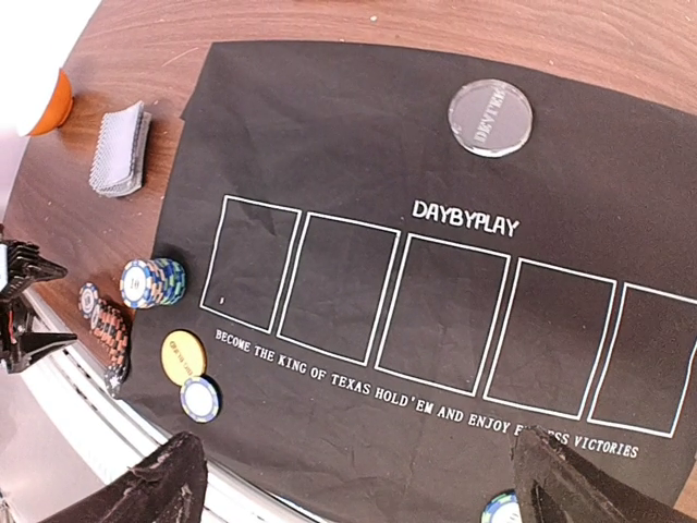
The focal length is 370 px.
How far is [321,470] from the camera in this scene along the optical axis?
24.4cm

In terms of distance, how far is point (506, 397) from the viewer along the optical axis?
0.218 meters

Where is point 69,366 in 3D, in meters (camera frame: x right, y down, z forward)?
(-0.346, 0.131, 0.345)

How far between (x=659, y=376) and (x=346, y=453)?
0.229 metres

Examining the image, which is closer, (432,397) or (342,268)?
(432,397)

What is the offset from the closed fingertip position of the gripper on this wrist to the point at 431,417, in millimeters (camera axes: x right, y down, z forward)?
(51, 52, 138)

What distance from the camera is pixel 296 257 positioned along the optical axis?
0.892 ft

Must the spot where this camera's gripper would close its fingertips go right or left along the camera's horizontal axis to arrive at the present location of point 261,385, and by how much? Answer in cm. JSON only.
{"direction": "left", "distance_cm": 7.2}

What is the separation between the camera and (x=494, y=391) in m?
0.221

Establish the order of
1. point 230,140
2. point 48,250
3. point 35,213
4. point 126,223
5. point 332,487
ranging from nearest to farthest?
1. point 332,487
2. point 230,140
3. point 126,223
4. point 48,250
5. point 35,213

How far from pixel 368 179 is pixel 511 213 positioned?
4.07 inches

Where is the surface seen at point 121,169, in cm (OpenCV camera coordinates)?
(-23.0, -8.8, 31.0)

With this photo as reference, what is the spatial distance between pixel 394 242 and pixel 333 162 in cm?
7.7

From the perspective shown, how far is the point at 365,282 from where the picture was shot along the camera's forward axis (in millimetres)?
255

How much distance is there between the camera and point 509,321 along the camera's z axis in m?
0.224

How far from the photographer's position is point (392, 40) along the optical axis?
27.8cm

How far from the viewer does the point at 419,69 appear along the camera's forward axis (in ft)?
0.862

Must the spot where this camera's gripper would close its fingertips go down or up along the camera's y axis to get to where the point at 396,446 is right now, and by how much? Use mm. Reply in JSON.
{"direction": "down", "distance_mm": 75}

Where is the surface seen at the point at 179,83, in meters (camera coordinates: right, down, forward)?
(-0.190, -0.191, 0.343)

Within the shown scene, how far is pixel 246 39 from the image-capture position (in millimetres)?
324

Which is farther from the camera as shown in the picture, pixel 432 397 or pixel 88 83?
pixel 88 83

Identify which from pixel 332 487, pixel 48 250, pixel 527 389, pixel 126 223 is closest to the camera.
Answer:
pixel 527 389

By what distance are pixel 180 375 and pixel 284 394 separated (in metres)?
0.102

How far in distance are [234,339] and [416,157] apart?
19.5 centimetres

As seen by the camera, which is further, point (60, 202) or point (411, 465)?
point (60, 202)

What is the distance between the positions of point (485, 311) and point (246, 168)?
8.43 inches

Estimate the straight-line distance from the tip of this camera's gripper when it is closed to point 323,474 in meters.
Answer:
0.185
